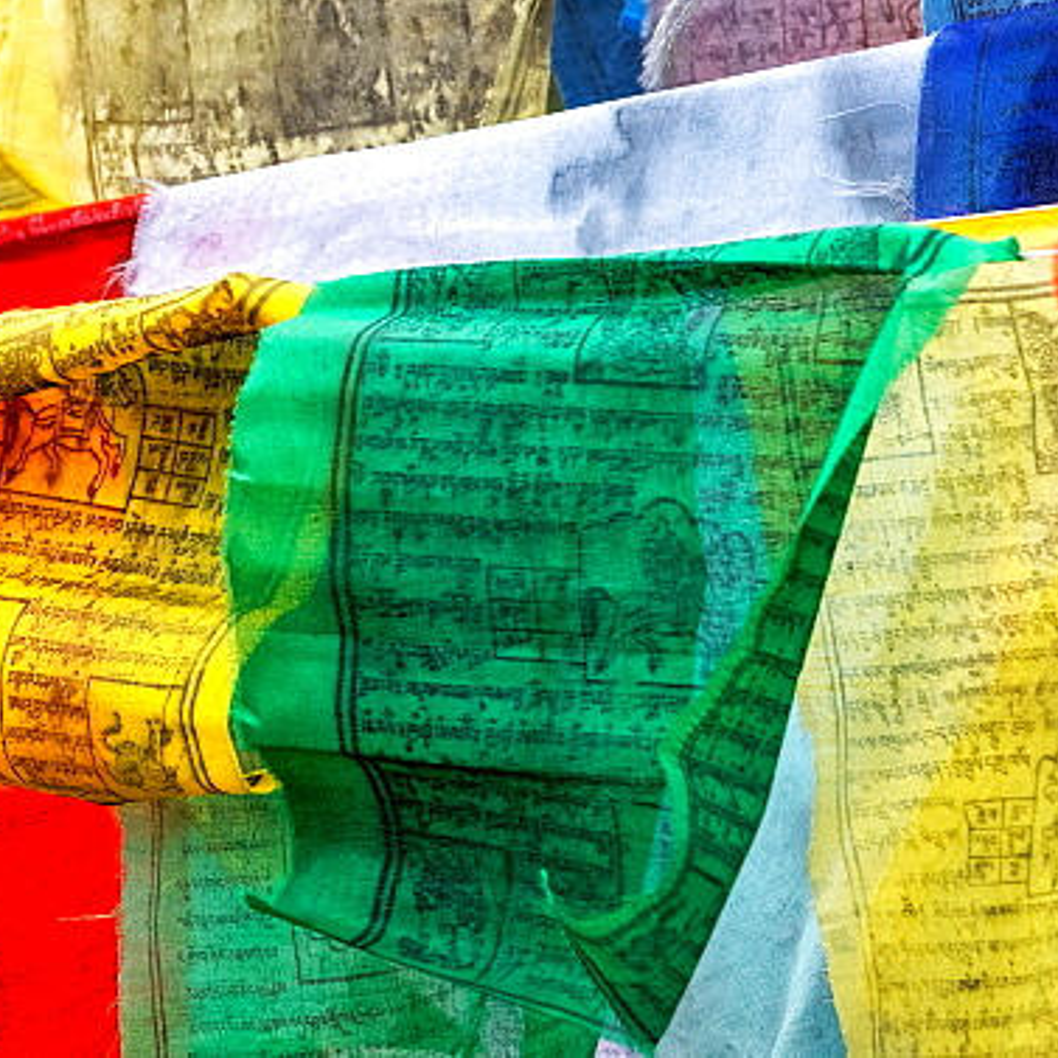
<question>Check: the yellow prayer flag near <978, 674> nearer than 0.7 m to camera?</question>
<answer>No.</answer>
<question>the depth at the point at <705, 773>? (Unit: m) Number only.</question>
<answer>1.56</answer>
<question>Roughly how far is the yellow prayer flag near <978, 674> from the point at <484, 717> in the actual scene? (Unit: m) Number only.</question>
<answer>0.18</answer>
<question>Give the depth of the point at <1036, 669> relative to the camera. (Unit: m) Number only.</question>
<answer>1.60</answer>
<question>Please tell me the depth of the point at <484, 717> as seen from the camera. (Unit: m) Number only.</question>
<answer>1.63</answer>
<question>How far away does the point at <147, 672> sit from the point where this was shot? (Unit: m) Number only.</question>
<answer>1.68</answer>
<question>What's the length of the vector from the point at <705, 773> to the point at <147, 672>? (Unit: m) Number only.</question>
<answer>0.23</answer>
